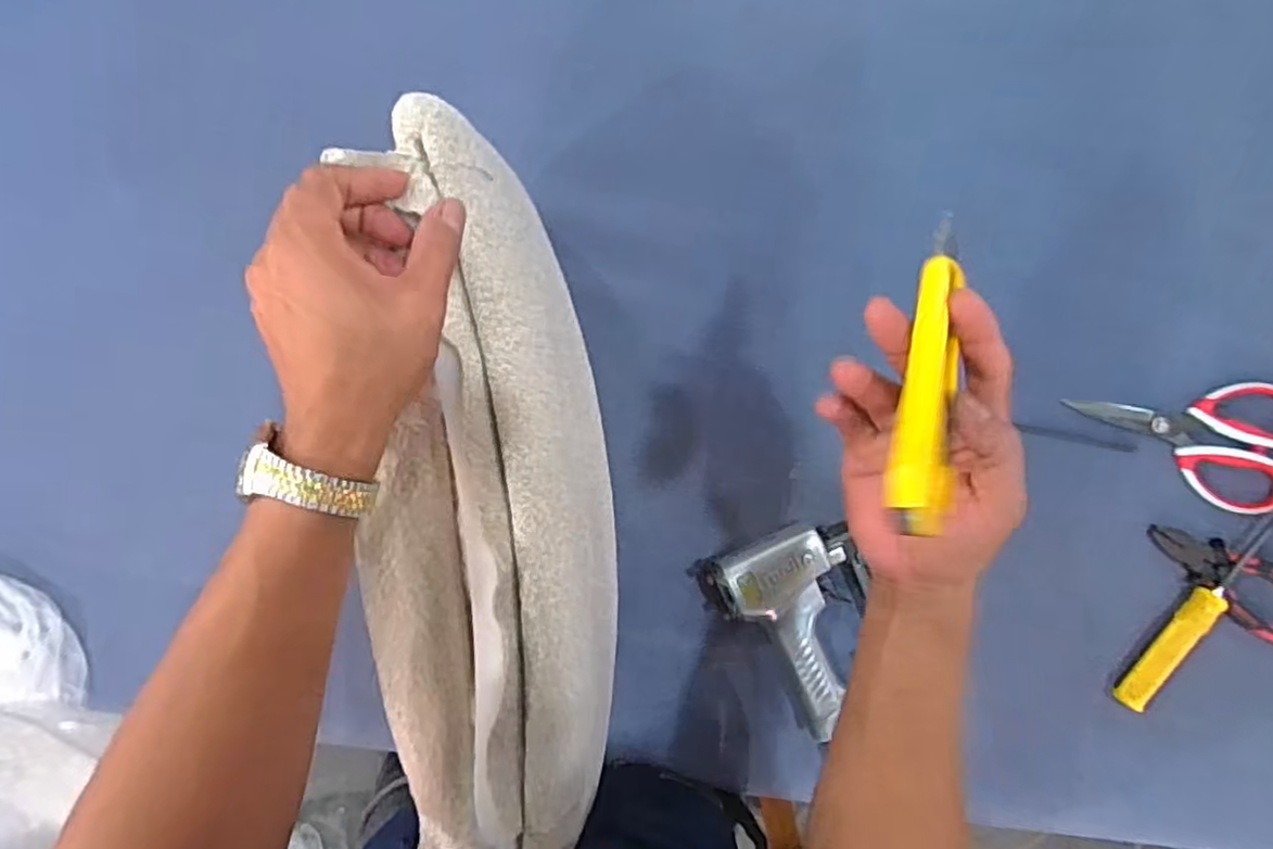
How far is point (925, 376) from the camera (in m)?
0.303
